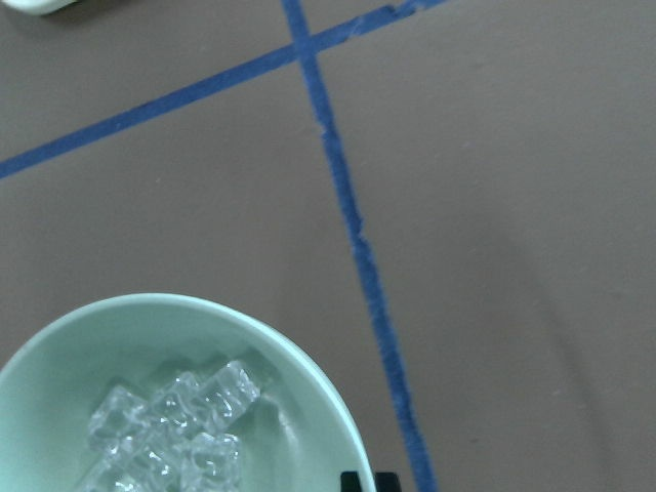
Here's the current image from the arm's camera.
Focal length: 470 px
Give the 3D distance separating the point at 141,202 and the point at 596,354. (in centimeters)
Looks like 24.3 cm.
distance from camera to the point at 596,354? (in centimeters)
Maybe 21.5 cm.
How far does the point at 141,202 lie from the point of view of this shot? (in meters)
0.266 m.
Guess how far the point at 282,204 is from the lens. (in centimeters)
24.9 cm, roughly.
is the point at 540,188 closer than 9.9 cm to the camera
No.
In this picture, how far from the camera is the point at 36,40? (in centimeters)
I'd estimate 28.7 cm.
